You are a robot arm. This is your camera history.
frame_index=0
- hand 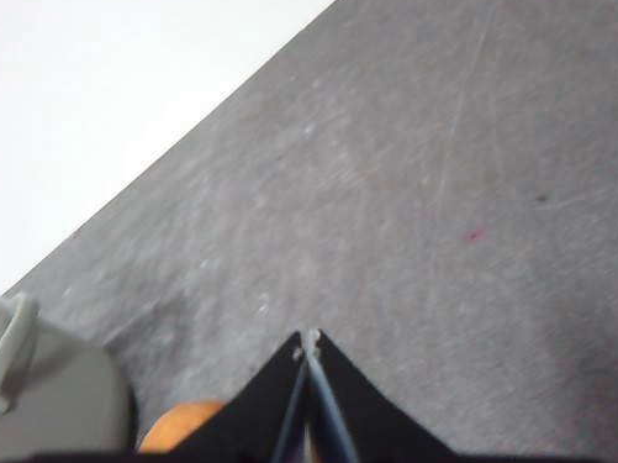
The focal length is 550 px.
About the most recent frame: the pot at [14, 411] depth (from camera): 31.0 centimetres.
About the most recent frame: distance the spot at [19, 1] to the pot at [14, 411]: 58.7 centimetres.
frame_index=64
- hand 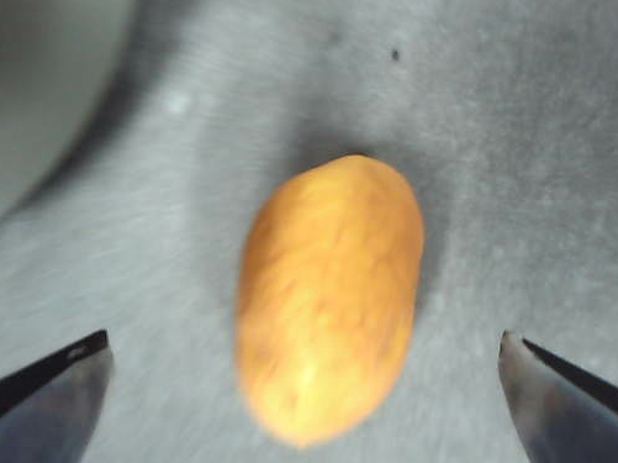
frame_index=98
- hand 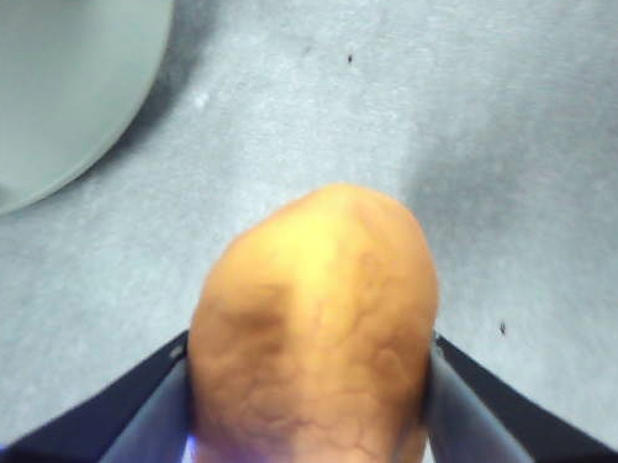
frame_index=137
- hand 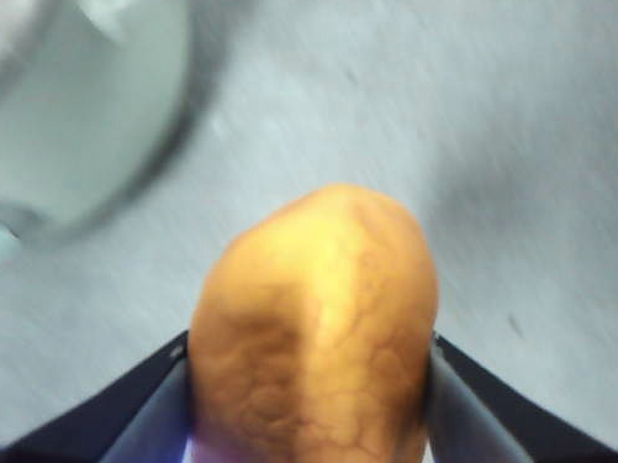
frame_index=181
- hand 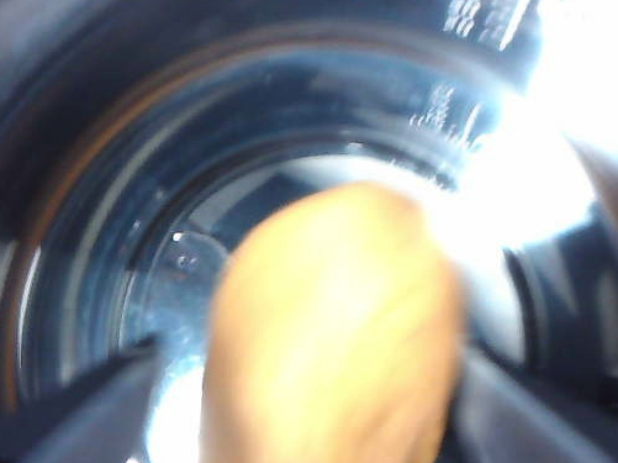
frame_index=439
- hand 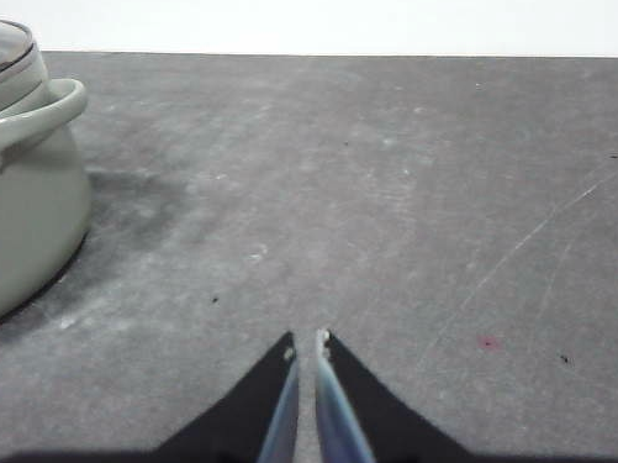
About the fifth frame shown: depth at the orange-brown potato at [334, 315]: 10.5 centimetres.
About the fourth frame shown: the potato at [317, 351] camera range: 9.6 centimetres.
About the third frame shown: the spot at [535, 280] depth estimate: 28.4 centimetres.
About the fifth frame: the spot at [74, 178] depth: 16.1 centimetres.
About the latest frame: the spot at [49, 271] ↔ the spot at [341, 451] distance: 29.1 centimetres.
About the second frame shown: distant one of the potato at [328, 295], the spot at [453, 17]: The spot at [453, 17].
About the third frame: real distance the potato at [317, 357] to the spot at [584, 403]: 23.1 centimetres.
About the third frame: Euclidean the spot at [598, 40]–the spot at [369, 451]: 27.8 centimetres.
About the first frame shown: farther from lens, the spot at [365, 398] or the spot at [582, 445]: The spot at [582, 445].
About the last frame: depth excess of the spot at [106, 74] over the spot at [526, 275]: 42.0 centimetres.
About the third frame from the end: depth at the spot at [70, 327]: 34.4 centimetres.
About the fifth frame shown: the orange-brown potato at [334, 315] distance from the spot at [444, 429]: 4.1 centimetres.
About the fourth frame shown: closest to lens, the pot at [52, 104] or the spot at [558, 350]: The pot at [52, 104].
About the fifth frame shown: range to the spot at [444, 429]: 12.3 centimetres.
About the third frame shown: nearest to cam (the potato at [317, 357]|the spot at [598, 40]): The potato at [317, 357].
